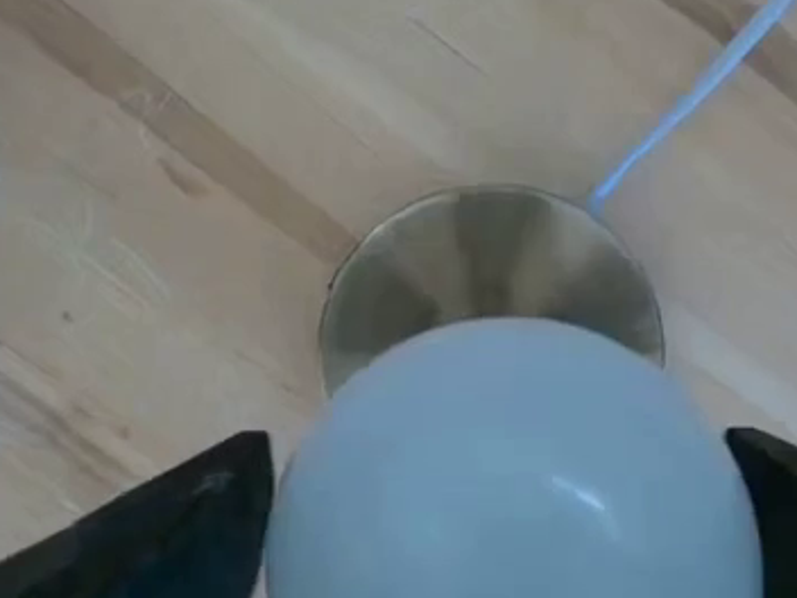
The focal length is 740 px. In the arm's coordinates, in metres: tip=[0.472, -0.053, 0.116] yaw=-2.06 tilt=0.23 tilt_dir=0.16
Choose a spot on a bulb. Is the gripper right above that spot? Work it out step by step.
Bulb: at (508, 533)
Spot straight below the gripper: (505, 464)
Offset right in the picture ≈ 0.002 m
Offset up in the picture ≈ 0.001 m
Picture right, in the arm's axes = (cos(yaw), sin(yaw)) = (cos(-2.06), sin(-2.06)) = (-0.470, -0.883)
Picture up, in the arm's axes = (-sin(yaw), cos(yaw)) = (0.883, -0.470)
Move = offset right × picture right + offset up × picture up = 0.002 × (-0.470, -0.883) + 0.001 × (0.883, -0.470) = (0.000, -0.002) m
Goal = tip + move = (0.472, -0.053) + (0.000, -0.002) = (0.472, -0.055) m
Length of the move = √(0.000² + (-0.002)²) = 0.002 m
Lined up (within 0.02 m)? 0.002 < 0.02, so yes
